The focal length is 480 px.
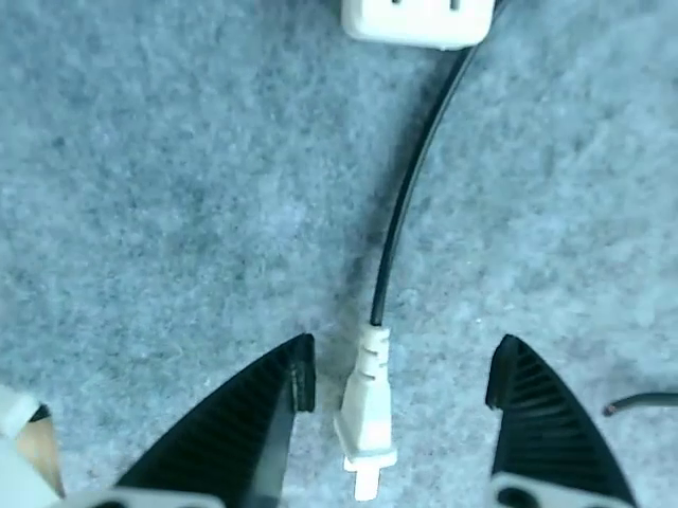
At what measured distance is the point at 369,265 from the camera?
5.24 inches

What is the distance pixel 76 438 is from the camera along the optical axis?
143 millimetres

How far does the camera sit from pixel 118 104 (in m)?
0.111

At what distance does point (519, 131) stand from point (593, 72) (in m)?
0.023

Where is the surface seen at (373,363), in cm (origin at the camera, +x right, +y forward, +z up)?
(0.6, 13.4, -3.0)

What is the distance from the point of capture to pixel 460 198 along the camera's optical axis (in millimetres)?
129

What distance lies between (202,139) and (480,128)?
6.9 cm

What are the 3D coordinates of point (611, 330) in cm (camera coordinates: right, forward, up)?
(8.2, 15.2, -2.4)

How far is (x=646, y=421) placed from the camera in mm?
170

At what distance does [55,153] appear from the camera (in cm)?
11.3

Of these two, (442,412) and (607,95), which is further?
(442,412)

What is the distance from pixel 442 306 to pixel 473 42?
72 millimetres

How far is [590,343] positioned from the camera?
0.501ft

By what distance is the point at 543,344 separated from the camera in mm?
151

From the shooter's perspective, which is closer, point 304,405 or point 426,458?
point 304,405

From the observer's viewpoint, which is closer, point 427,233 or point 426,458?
point 427,233

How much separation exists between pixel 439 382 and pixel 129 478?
98 millimetres
